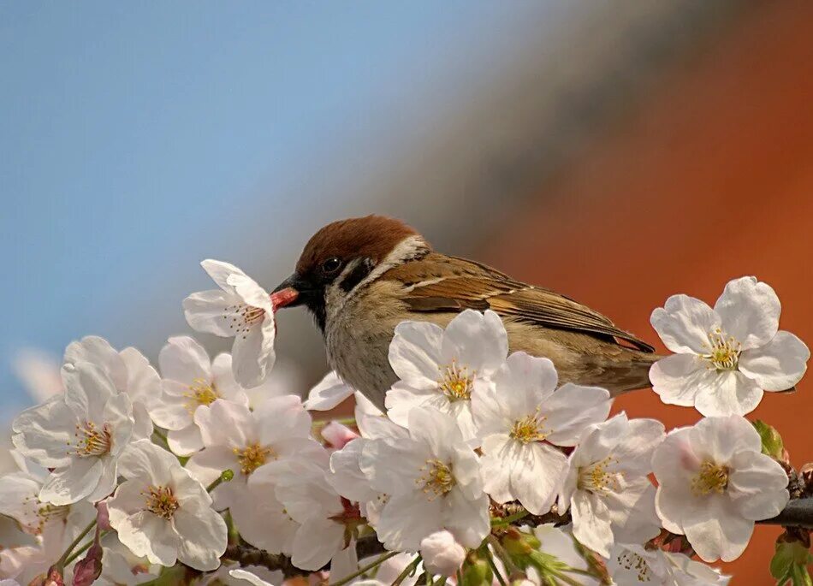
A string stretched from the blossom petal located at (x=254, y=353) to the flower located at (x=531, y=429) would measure 7 centimeters.
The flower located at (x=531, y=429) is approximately 3 centimeters in width.
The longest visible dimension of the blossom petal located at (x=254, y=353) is 2 centimeters.
